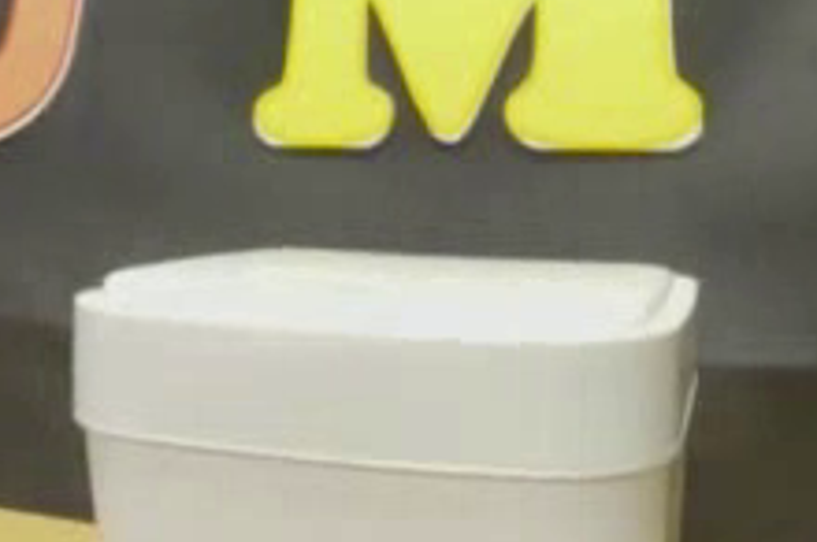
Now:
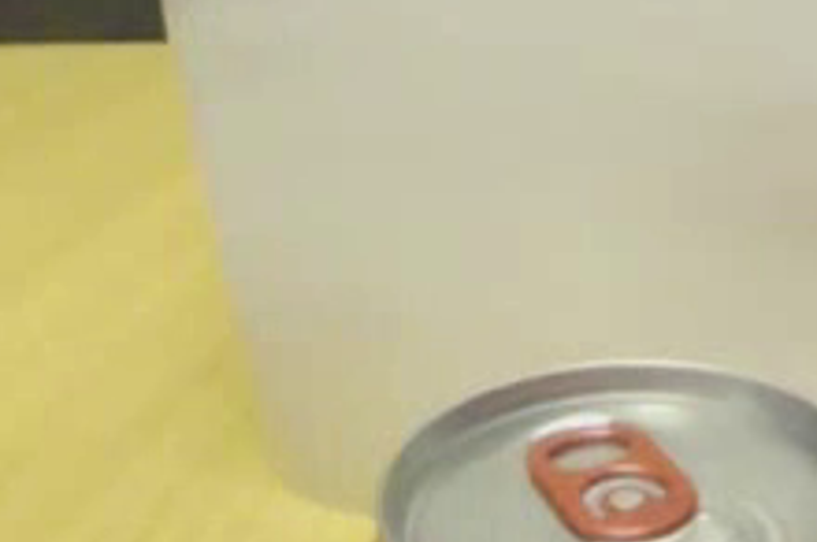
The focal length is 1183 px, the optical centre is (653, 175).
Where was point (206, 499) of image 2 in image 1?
out of view
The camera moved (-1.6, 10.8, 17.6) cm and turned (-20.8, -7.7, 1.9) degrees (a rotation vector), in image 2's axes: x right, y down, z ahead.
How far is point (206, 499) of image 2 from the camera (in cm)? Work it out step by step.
Match in image 1: out of view, so can't triangulate
Estimated depth ≈ 29.3 cm
